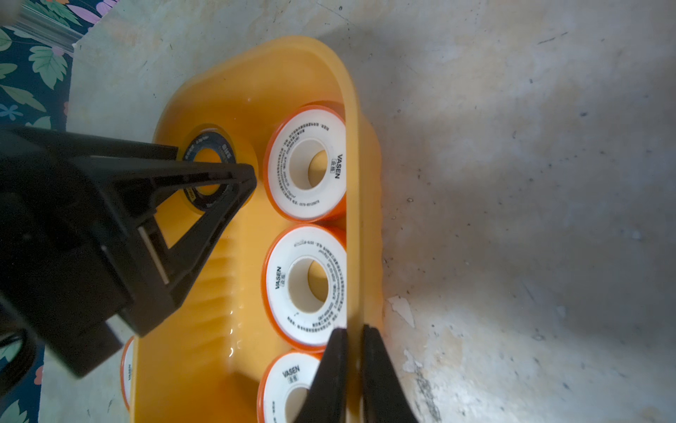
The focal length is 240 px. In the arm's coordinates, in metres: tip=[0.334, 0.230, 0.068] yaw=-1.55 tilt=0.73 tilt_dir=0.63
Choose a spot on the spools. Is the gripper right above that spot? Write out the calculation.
Spools: at (280, 175)
Going straight down, the gripper lands at: (392, 305)
Offset right in the image ≈ -0.054 m
Offset up in the image ≈ 0.073 m
Image right, in the arm's axes = (cos(yaw), sin(yaw)) = (cos(-1.55), sin(-1.55)) = (0.021, -1.000)
Image up, in the arm's axes = (-sin(yaw), cos(yaw)) = (1.000, 0.021)
Move = offset right * image right + offset up * image up = -0.054 * (0.021, -1.000) + 0.073 * (1.000, 0.021) = (0.072, 0.056) m
Target = tip + move = (0.334, 0.230) + (0.072, 0.056) = (0.406, 0.286) m
Length of the move = sqrt(0.072^2 + 0.056^2) = 0.091 m
Lined up (within 0.02 m)? 0.091 >= 0.02, so no
